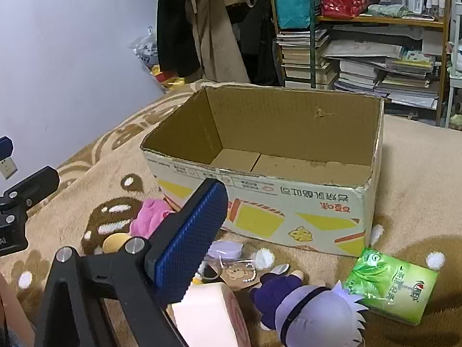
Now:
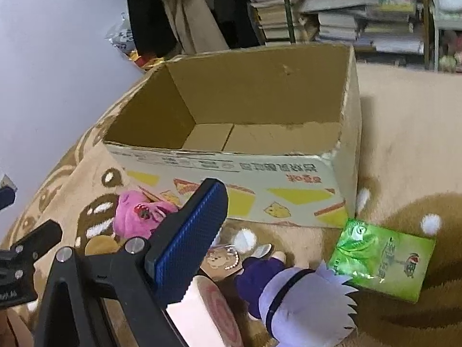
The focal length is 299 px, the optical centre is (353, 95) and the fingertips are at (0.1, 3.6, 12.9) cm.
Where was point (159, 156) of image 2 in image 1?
[200, 170]
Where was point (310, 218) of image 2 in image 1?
[330, 244]
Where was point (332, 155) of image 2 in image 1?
[364, 189]
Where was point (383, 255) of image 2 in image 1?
[394, 281]
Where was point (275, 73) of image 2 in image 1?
[308, 114]
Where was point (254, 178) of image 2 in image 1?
[289, 202]
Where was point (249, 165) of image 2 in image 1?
[288, 190]
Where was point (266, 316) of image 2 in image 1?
[283, 325]
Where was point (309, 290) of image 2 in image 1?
[325, 305]
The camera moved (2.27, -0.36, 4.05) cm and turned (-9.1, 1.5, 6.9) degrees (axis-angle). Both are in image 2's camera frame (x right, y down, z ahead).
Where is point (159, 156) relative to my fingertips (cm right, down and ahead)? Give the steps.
Same point in image 1: (200, 170)
Lens distortion: too large to triangulate
Depth by eye ~ 20.8 cm
Right of the camera ~ -16.2 cm
Down from the camera ~ 5.1 cm
Offset = (right, down, depth) - fingertips = (-16.2, 5.1, 20.8) - (0.1, 3.6, 12.9) = (-16.3, 1.5, 7.9) cm
If I closed now, would that point be between the fingertips? no
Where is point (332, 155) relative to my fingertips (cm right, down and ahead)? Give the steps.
Same point in image 1: (364, 189)
Lens distortion: small
With the camera's turn undone = (364, 189) rotated by (9.1, -1.5, -6.9) degrees = (364, 137)
Disparity in x = 364 - 332 = 32 px
Pixels from centre = 364 - 353 = 11 px
Depth = (focal length * move right - pixels from centre * move ahead) / disparity = (299 * 2.27 - 11 * 4.05) / 32 = (678.73 - 44.55) / 32 = 634.18 / 32 = 19.8 cm
Right of the camera = (x - centre x) * depth / focal length = (332 - 353) * 19.8 / 299 = -1.4 cm
Down from the camera = (y - centre y) * depth / focal length = (155 - 95) * 19.8 / 299 = 4.0 cm
Offset = (right, down, depth) - fingertips = (-1.4, 4.0, 19.8) - (0.1, 3.6, 12.9) = (-1.5, 0.4, 6.9) cm
If I closed now, would that point be between the fingertips? no
